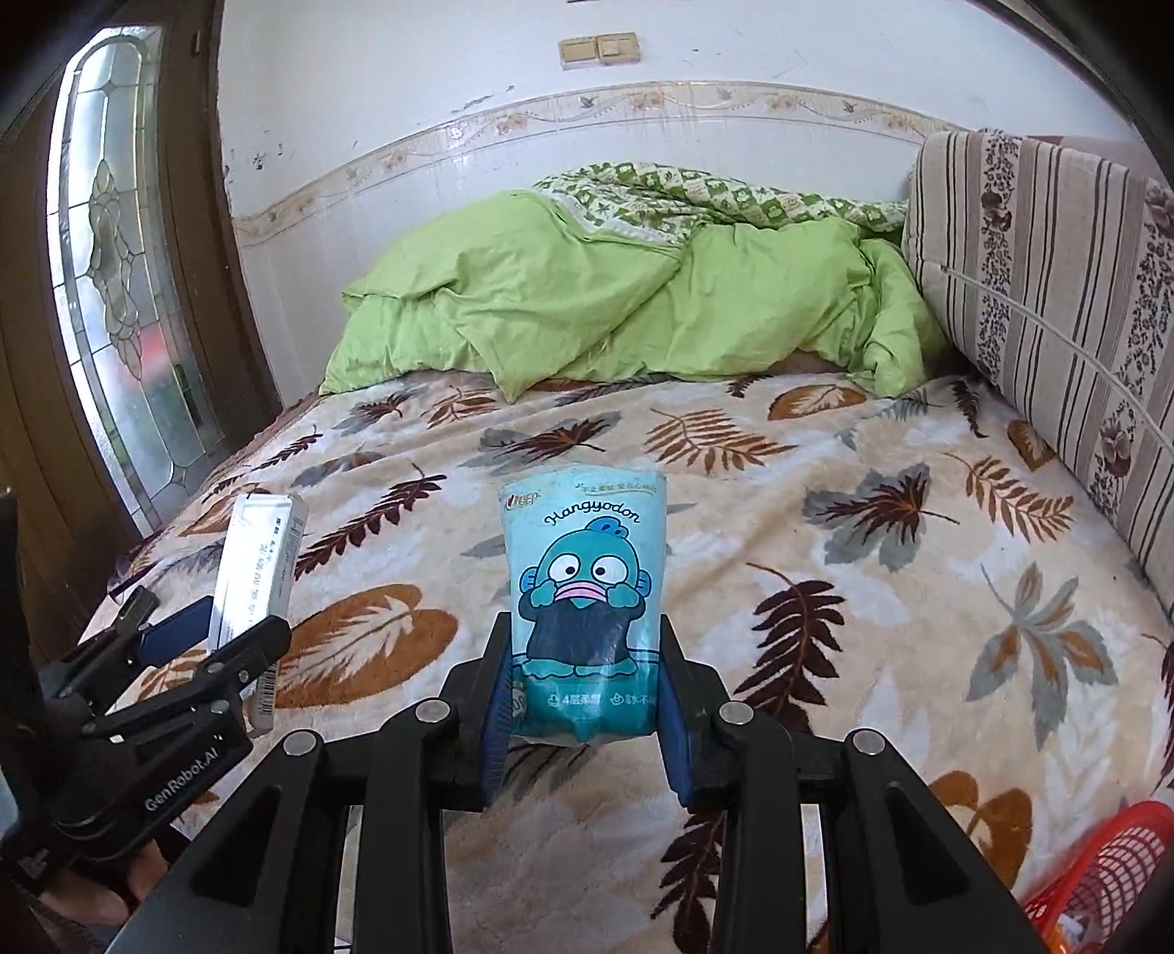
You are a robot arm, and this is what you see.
1. How wide does the teal tissue packet located at 585,531 measure (centimeters)?
3.6 centimeters
2. Quick one: the blanket located at 601,273 or the box located at 254,577, which is farther out from the camera?
The blanket
